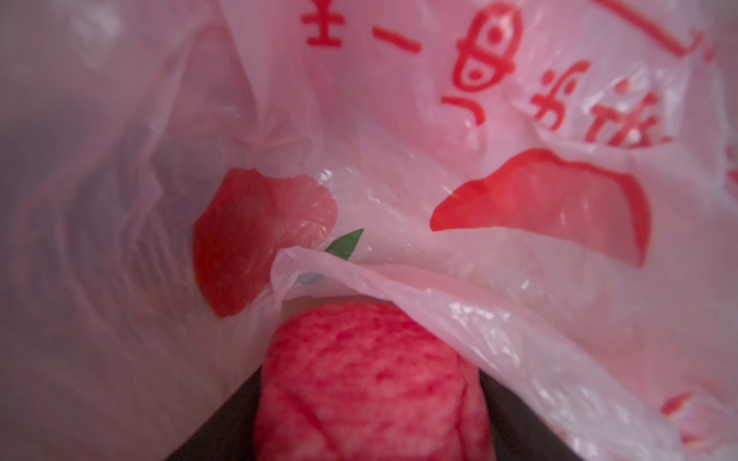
Find the distance between the mottled red apple located at (371, 383) and the camera. Answer in metres. Number only.

0.064

Quick sanity check: the point at (387, 363) more than 0.11 meters out from the camera? Reply YES or NO.

NO

Estimate how far the mottled red apple located at (371, 383) lies from the point at (479, 442) in the physical scene. Answer in metres. Number only.

0.029

Need depth of the point at (337, 380) from the camera. Answer in metres. Number only.

0.064

What distance is the point at (414, 319) from the camera at in metres? Number only.

0.076

